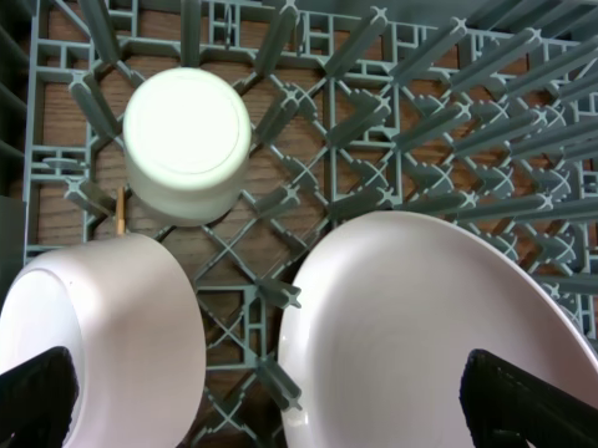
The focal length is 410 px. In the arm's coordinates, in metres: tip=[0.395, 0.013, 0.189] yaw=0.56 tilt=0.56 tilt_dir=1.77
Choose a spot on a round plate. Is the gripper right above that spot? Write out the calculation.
Round plate: at (415, 298)
Spot straight below the gripper: (209, 297)
Offset right in the image ≈ 0.089 m
Offset up in the image ≈ 0.008 m
Image right, in the arm's axes = (cos(yaw), sin(yaw)) = (cos(0.56), sin(0.56)) = (0.847, 0.531)
Image up, in the arm's axes = (-sin(yaw), cos(yaw)) = (-0.531, 0.847)
Move = offset right × image right + offset up × image up = 0.089 × (0.847, 0.531) + 0.008 × (-0.531, 0.847) = (0.071, 0.054) m
New position = tip + move = (0.395, 0.013) + (0.071, 0.054) = (0.466, 0.067) m
Length of the move = √(0.071² + 0.054²) = 0.089 m
Lined up (within 0.02 m)? 0.089 ≥ 0.02, so no
